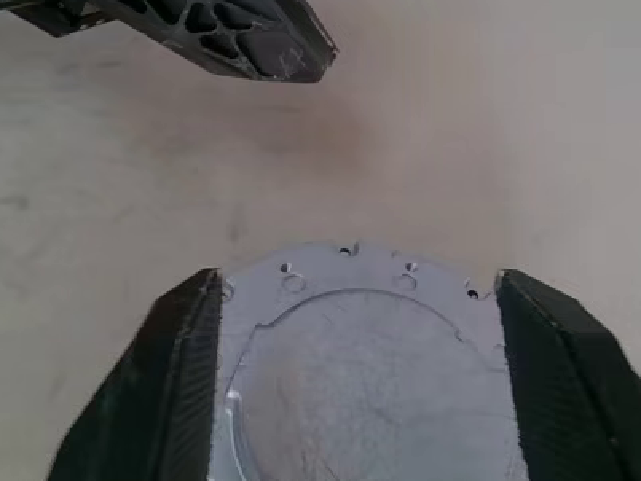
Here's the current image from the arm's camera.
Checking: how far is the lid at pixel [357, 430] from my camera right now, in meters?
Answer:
The lid at pixel [357, 430] sits about 0.122 meters away.
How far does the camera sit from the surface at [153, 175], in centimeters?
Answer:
That's 22.6 centimeters.
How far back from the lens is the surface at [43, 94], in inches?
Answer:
It's roughly 9.9 inches from the lens.
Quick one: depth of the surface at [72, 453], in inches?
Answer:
Roughly 2.7 inches from the viewpoint.
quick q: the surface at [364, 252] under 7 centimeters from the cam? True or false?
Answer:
false
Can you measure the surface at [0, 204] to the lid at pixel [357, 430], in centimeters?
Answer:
Estimated: 16.0 centimeters.
